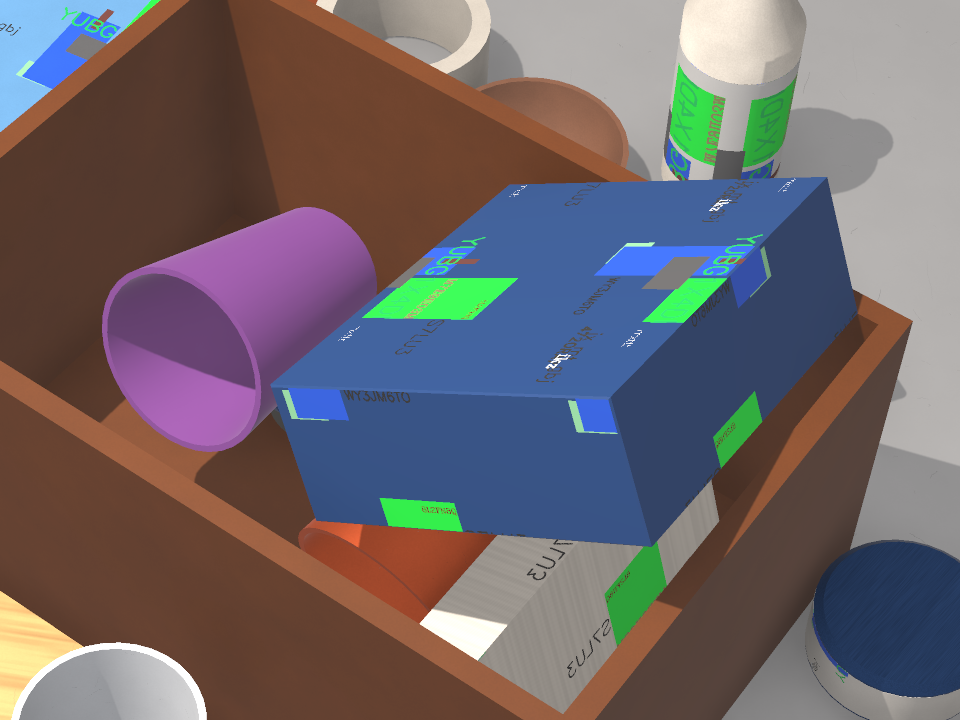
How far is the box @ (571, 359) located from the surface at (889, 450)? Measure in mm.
339 millimetres
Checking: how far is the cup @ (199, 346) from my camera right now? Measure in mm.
It's about 1121 millimetres away.
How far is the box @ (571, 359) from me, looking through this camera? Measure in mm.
Around 912 millimetres.
